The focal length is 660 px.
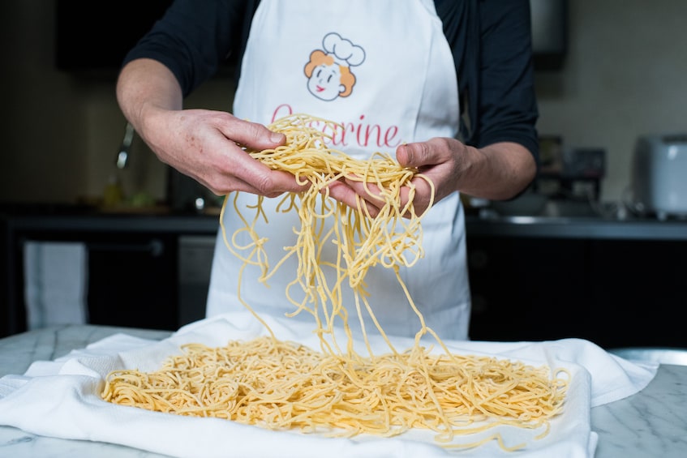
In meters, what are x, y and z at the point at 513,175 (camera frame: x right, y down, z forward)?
(0.27, -0.09, 1.05)

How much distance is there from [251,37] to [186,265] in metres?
1.14

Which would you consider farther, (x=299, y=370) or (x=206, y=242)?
(x=206, y=242)

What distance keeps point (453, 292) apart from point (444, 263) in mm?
60

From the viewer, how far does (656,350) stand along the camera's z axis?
3.23 feet

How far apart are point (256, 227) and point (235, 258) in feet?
0.22

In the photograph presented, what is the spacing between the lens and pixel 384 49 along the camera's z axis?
3.43ft

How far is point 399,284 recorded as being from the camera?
103 cm

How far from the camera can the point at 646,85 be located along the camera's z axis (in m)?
2.52

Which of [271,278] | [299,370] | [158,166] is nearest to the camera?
[299,370]

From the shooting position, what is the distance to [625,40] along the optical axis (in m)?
2.52

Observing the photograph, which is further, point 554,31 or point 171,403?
point 554,31

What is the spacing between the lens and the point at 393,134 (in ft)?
3.42

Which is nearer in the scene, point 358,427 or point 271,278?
point 358,427

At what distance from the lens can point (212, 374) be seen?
722mm

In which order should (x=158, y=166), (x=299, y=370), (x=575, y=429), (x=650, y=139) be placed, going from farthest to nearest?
(x=158, y=166), (x=650, y=139), (x=299, y=370), (x=575, y=429)

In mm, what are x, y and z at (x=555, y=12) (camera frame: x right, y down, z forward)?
(761, -779, 2359)

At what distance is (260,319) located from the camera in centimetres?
82

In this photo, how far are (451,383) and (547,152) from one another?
6.63ft

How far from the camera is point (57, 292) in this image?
85.7 inches

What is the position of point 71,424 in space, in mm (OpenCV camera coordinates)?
(-231, 166, 559)

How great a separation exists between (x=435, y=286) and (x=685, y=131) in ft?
6.18

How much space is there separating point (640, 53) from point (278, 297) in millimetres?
2077
